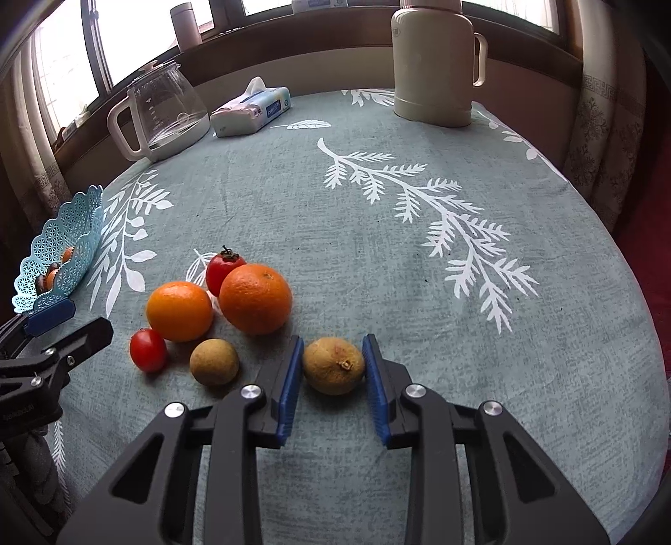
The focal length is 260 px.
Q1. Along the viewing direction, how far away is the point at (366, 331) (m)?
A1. About 0.132 metres from the camera.

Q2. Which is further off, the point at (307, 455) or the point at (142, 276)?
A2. The point at (142, 276) is further.

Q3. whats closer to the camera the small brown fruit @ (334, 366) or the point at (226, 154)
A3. The small brown fruit @ (334, 366), it seems.

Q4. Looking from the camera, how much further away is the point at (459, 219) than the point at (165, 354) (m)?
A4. It's 0.043 metres deeper.

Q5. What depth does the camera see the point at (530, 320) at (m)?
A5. Roughly 0.118 metres.

